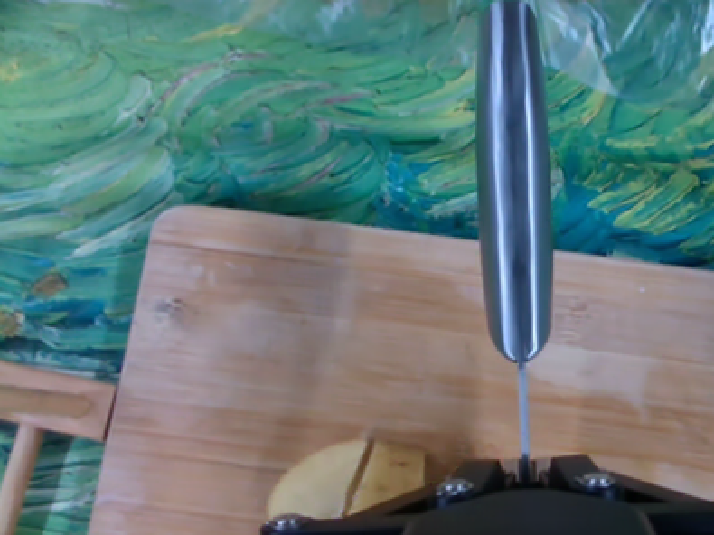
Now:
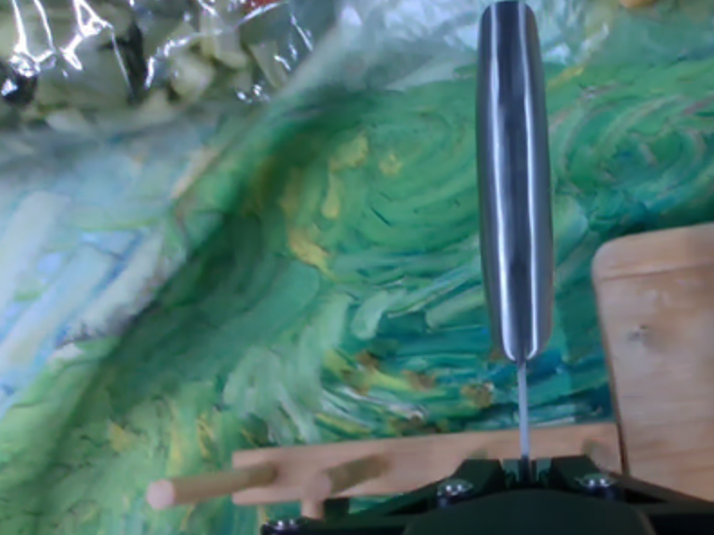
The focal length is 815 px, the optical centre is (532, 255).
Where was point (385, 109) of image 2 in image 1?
[19, 15]
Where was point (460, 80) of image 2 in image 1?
[110, 8]
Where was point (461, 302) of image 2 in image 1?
[25, 226]
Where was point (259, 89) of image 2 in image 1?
out of view
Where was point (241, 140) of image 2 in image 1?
out of view
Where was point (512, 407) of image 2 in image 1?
[38, 345]
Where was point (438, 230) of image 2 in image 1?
[29, 148]
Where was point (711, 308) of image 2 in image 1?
[254, 299]
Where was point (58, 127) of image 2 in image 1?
out of view
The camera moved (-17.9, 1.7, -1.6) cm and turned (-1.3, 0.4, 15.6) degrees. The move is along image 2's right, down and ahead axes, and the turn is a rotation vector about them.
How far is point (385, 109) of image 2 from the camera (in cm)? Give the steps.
Match in image 1: (19, 15)
Lens distortion: small
Without the rotation = (19, 15) rotated by (1.3, -0.4, -15.6) degrees = (-40, 143)
Shift in x = -40 - 385 = -425 px
Pixels from centre = -40 - 532 = -572 px
Depth = (focal length × move right - pixels from centre × move ahead) / shift = (815 × (-17.9) - (-572) × (-1.6)) / (-425) = (-14588.5 - 915.2) / (-425) = -15503.7 / (-425) = 36.5 cm
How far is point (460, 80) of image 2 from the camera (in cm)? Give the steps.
Match in image 1: (110, 8)
Lens distortion: small
Without the rotation = (110, 8) rotated by (1.3, -0.4, -15.6) degrees = (47, 112)
Shift in x = 47 - 460 = -413 px
Pixels from centre = 47 - 532 = -485 px
Depth = (focal length × move right - pixels from centre × move ahead) / shift = (815 × (-17.9) - (-485) × (-1.6)) / (-413) = (-14588.5 - 776) / (-413) = -15364.5 / (-413) = 37.2 cm
